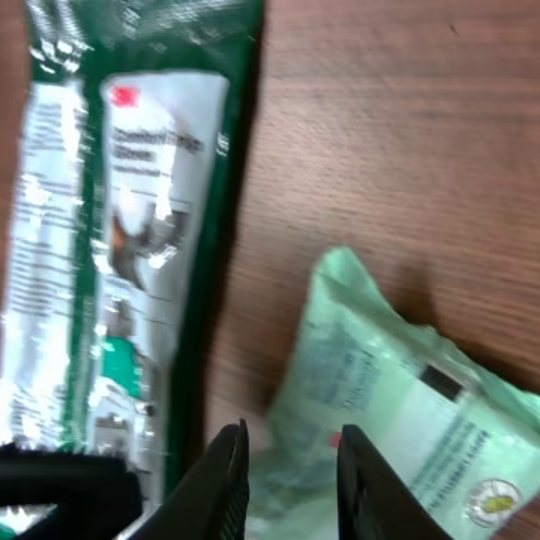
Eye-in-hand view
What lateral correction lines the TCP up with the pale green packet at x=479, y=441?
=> Roughly 4.5 centimeters to the right.
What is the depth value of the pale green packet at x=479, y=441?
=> 11.7 centimeters or so.
